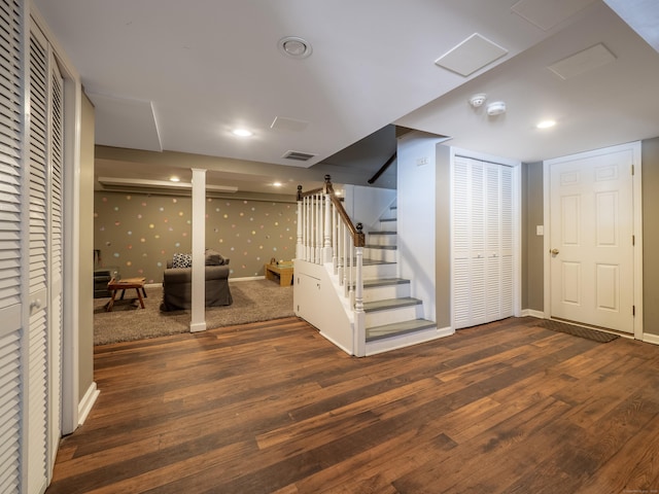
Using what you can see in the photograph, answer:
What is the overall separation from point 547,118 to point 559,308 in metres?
2.51

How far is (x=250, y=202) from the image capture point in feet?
23.7

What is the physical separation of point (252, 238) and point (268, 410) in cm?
580

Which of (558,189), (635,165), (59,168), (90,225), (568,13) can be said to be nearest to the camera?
(568,13)

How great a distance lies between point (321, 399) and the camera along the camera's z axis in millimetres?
1938

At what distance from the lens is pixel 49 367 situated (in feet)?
4.36

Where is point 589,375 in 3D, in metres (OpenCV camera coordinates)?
(2.07, 1.02, 2.26)

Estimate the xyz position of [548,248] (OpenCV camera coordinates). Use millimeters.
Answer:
(2899, 20, 3754)

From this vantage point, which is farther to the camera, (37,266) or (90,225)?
(90,225)

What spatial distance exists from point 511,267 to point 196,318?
13.5ft

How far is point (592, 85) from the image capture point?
1896 mm

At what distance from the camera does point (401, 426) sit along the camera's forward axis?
166 cm

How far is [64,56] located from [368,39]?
61.3 inches

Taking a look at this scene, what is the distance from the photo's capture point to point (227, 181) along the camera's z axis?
586 cm

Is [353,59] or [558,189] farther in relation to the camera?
[558,189]

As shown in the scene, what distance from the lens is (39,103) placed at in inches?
48.7

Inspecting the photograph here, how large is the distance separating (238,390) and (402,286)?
2057mm

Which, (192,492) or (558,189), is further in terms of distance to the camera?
(558,189)

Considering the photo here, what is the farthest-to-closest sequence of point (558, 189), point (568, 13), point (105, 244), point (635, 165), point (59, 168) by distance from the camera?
point (105, 244) > point (558, 189) > point (635, 165) > point (59, 168) > point (568, 13)

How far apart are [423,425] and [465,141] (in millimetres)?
2691

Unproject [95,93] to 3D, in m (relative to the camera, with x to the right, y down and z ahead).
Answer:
(-1.54, -1.01, 1.86)

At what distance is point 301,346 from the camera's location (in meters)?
2.87

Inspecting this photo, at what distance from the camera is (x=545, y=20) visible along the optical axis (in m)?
1.24
